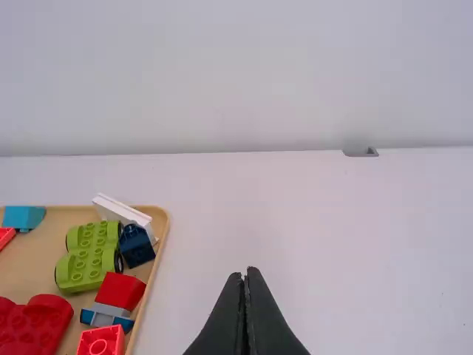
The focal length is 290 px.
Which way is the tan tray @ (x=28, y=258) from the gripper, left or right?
left
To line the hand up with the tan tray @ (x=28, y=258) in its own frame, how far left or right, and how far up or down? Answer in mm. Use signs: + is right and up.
(-254, -158)
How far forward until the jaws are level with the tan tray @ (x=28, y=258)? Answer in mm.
192
